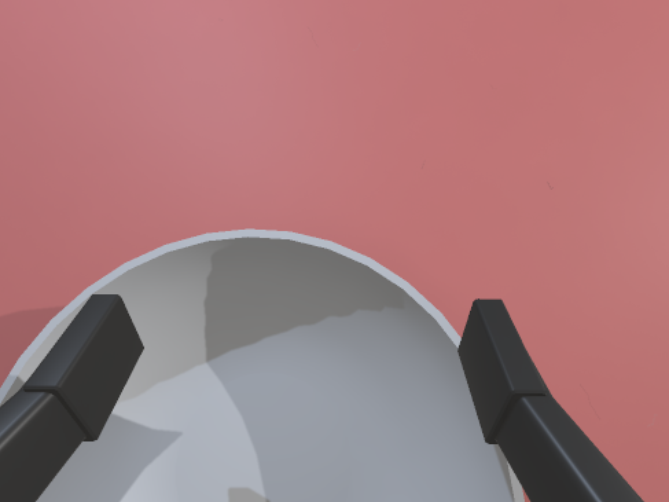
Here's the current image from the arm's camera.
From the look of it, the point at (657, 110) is 18.9 centimeters from the camera.
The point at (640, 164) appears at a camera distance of 18.3 centimeters.
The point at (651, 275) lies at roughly 17.0 centimeters from the camera.
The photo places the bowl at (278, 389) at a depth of 16.0 centimeters.
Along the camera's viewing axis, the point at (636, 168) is 18.2 centimeters out.
